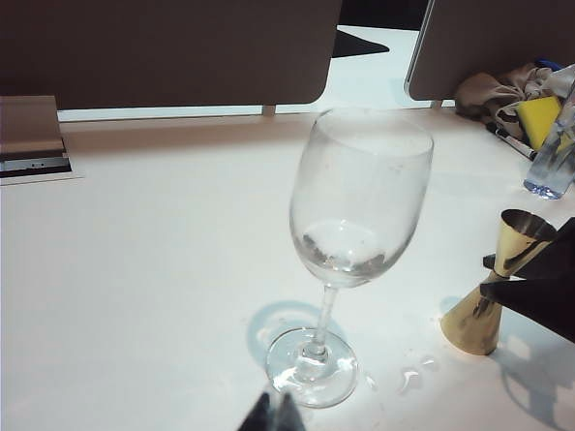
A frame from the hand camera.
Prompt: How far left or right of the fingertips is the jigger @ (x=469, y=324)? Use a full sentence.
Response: Lining my fingers up with the jigger @ (x=469, y=324) takes a sideways move of 5.5 in right.

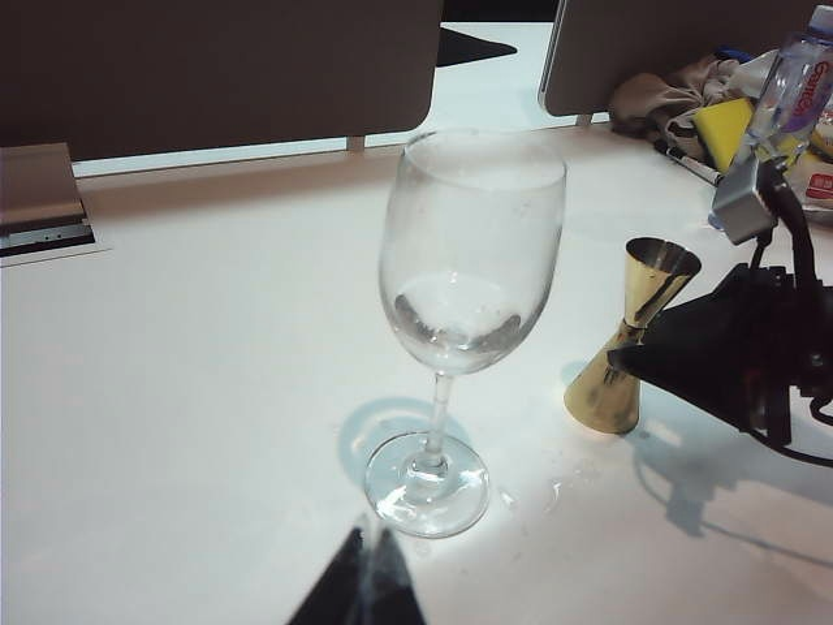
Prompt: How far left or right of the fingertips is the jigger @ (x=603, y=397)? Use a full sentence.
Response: Lining my fingers up with the jigger @ (x=603, y=397) takes a sideways move of 4.9 in right.

